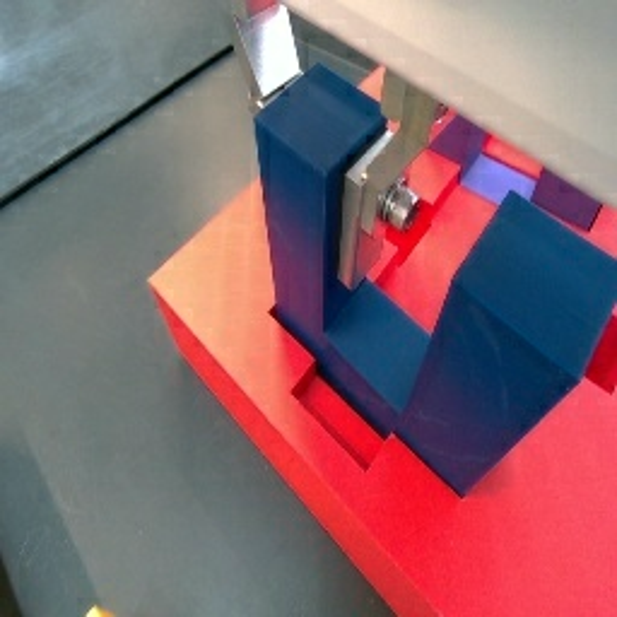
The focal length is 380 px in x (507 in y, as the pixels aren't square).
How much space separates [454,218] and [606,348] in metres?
0.089

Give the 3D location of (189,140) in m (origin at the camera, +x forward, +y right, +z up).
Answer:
(0.357, -0.107, 0.120)

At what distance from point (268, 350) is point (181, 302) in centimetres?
5.2

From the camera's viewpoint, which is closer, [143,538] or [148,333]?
[143,538]

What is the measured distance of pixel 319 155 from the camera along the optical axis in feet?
0.374

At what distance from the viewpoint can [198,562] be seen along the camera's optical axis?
0.184 m

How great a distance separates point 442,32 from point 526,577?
129 millimetres

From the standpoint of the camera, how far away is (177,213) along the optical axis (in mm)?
309

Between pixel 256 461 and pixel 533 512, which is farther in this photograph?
pixel 256 461

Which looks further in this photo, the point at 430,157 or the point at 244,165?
the point at 244,165

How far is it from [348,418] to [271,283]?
0.213ft

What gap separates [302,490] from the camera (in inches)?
7.02

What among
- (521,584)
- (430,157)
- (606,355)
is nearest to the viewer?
(521,584)

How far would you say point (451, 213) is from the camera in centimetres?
22.3

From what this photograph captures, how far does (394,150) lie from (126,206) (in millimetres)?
271

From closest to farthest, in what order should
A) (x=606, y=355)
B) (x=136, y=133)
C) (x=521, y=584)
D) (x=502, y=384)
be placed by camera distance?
(x=502, y=384) → (x=521, y=584) → (x=606, y=355) → (x=136, y=133)

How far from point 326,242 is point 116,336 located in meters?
0.184

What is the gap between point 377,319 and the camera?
6.61 inches

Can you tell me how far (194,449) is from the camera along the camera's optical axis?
21.1cm

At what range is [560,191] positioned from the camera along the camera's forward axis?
0.198 meters

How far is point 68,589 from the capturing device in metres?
0.182

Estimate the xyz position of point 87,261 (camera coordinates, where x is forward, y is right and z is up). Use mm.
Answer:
(289, -165, 27)

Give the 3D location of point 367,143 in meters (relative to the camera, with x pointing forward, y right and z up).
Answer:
(0.120, 0.021, 0.039)
